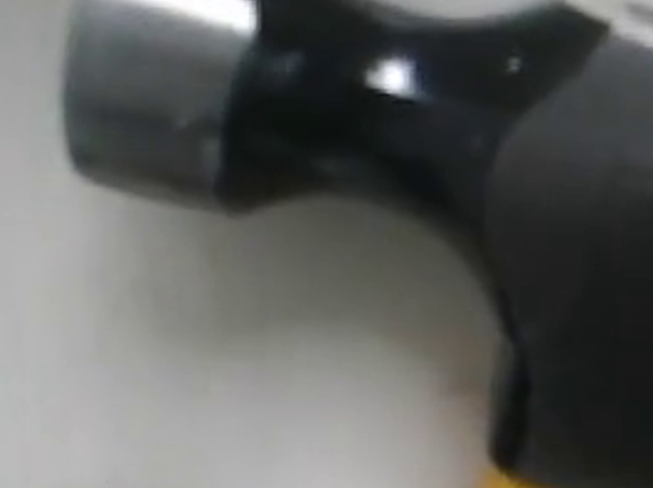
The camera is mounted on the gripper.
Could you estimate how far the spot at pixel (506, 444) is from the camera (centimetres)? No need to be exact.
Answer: Approx. 10 cm.
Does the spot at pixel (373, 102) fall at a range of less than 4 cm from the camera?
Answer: No.
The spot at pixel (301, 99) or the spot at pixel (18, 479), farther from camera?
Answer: The spot at pixel (18, 479).
